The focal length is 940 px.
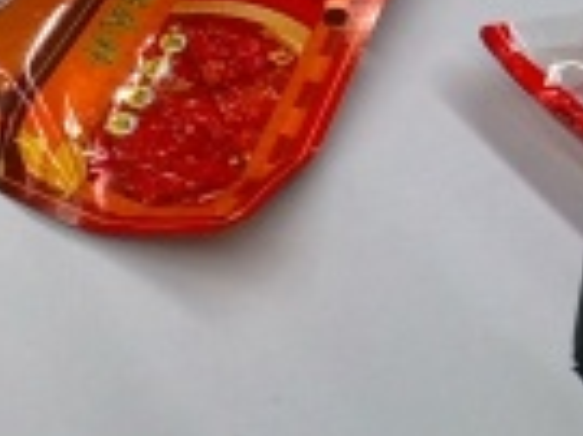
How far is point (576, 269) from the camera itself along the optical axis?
25.1 cm

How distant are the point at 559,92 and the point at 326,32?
7.2 cm

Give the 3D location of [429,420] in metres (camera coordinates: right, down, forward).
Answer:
(0.030, 0.045, 0.226)

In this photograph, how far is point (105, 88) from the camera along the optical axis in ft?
0.905

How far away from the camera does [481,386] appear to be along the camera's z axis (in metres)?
0.231

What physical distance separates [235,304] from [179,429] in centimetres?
3.6

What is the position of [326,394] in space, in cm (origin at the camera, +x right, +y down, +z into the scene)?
(0.7, 4.1, 22.9)

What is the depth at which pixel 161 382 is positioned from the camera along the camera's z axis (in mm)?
229

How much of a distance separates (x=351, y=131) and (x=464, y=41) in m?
0.052

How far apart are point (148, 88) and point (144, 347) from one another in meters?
0.084

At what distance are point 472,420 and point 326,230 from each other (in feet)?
0.199

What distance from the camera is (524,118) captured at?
11.09 inches

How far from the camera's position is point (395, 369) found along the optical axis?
0.233 m

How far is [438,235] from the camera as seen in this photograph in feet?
0.844

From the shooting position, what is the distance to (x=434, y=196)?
265 millimetres

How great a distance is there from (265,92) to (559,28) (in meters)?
0.084

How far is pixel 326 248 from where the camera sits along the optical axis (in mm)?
254

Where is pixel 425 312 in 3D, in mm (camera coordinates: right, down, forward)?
(31, 23, 243)
